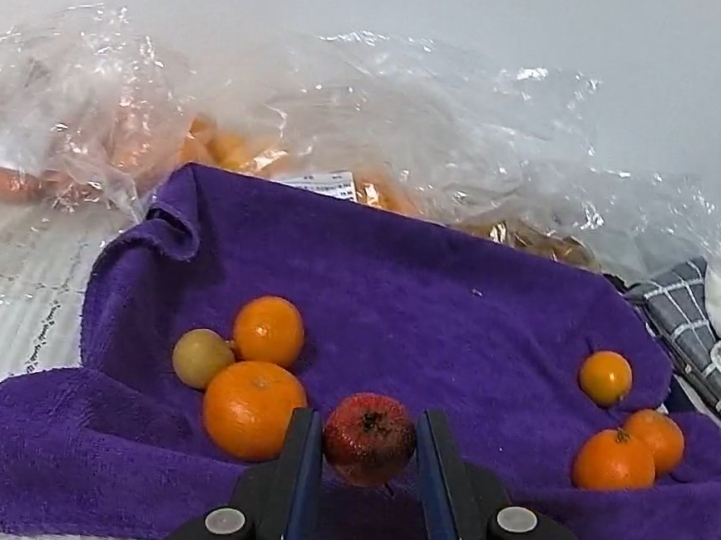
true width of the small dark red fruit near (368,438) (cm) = 2.2
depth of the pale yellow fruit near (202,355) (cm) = 19.5
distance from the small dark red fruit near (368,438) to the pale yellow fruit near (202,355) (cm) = 10.1
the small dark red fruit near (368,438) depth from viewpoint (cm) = 11.8
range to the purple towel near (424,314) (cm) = 30.9
